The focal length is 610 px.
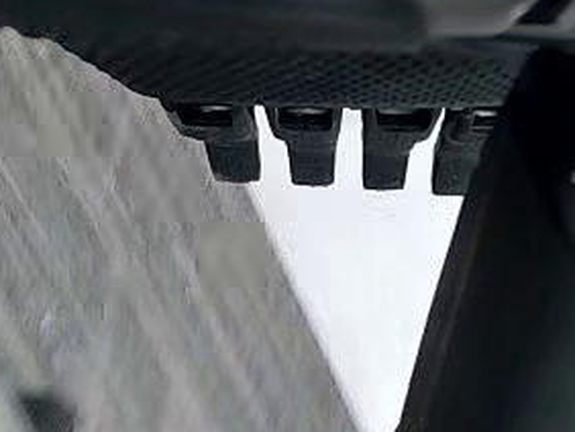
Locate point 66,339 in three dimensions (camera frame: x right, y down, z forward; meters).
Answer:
(-0.200, 0.115, 0.580)

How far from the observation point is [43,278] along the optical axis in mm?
588

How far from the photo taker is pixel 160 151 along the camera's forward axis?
2.184ft

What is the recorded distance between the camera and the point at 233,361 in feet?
2.077

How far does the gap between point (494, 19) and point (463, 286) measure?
2.3 cm

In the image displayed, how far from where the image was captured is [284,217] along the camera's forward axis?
0.658 metres

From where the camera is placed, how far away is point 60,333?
579 mm

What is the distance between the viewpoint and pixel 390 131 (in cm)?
11.3

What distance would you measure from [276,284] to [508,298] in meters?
0.634

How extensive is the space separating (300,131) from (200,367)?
530 millimetres

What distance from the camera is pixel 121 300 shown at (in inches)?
23.96

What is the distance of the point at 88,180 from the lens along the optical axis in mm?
629

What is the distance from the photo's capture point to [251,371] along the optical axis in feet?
2.093

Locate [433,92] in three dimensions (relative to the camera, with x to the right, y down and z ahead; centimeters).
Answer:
(1.9, -1.6, 7.9)

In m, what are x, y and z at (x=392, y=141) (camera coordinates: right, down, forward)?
(0.021, -0.014, 0.117)

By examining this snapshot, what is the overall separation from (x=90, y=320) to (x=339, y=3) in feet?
1.916

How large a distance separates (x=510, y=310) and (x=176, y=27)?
0.130 feet
